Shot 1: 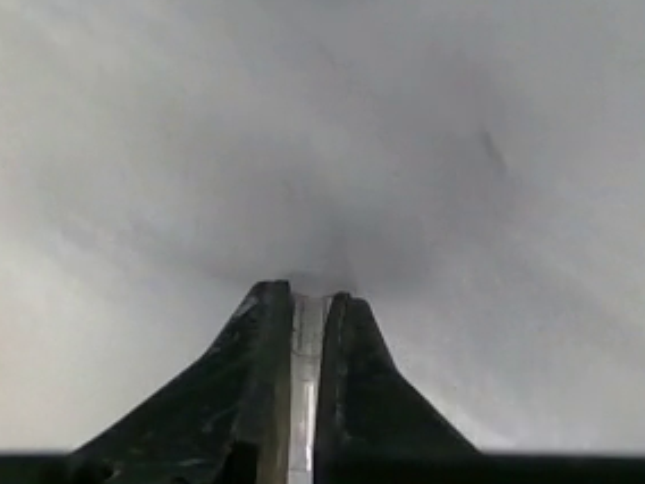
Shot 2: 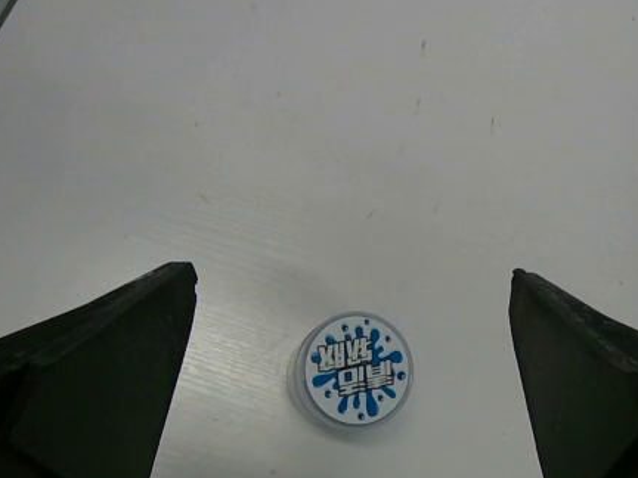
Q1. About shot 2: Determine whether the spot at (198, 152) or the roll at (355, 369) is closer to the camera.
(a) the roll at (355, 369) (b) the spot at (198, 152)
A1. a

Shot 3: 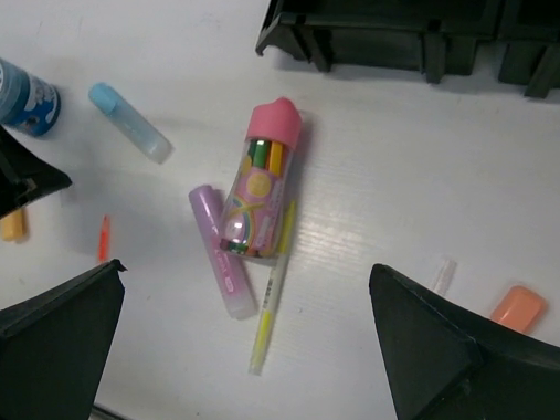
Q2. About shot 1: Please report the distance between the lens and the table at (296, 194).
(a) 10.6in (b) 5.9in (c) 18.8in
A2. b

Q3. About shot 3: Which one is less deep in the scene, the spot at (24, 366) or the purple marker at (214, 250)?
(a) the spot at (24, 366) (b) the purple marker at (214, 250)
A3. a

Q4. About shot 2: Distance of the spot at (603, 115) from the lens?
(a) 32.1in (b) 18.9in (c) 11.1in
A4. b

